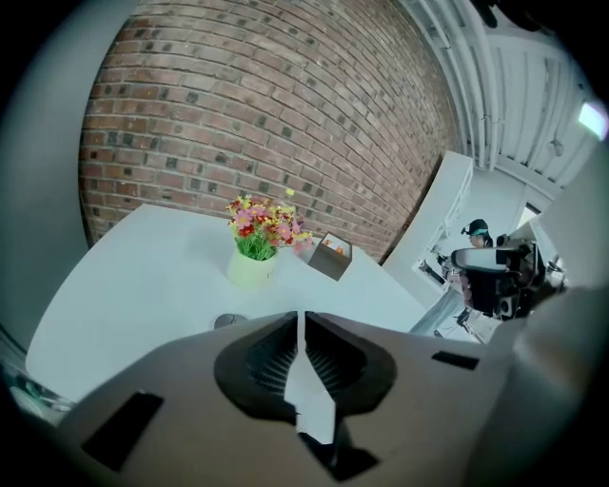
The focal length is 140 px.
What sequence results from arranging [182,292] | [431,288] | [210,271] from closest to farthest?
[182,292]
[210,271]
[431,288]

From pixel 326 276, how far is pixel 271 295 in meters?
0.23

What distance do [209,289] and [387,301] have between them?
0.61 m

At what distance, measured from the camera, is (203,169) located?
42.5 centimetres

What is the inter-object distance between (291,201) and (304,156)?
209mm

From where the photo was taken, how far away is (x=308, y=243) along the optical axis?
31.2 centimetres

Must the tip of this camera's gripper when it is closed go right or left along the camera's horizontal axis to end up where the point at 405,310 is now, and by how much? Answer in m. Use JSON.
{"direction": "right", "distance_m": 0.422}

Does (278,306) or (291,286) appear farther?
(291,286)

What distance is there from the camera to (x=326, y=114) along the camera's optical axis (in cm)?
48.8

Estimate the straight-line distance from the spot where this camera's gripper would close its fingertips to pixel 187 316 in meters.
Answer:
0.24

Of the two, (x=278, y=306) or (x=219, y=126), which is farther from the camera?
(x=219, y=126)

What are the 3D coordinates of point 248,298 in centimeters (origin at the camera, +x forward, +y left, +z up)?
(29.1, 12.1, -12.2)

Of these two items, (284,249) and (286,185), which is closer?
(284,249)

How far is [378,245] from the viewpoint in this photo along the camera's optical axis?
4.105ft

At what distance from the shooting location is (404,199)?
1062 millimetres

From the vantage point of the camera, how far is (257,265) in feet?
0.96

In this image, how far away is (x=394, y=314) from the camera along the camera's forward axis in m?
0.45

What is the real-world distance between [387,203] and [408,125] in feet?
1.89

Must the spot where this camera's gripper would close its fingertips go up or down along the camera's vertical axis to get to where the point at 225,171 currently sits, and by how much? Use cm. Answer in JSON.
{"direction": "up", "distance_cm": 31.9}

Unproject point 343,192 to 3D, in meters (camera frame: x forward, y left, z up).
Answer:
(0.753, -0.213, 0.276)

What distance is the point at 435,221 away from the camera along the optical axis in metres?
1.04

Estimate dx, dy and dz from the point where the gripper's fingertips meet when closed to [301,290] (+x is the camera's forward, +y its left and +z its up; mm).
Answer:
(273, 17, -79)

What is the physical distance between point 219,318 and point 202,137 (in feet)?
1.82

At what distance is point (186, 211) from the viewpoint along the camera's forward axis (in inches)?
18.29

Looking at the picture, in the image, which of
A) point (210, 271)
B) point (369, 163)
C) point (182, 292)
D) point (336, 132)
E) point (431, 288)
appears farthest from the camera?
point (431, 288)

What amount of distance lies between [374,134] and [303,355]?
96.6 centimetres

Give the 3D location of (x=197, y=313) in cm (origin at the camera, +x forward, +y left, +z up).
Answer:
(20.7, 19.2, -12.7)
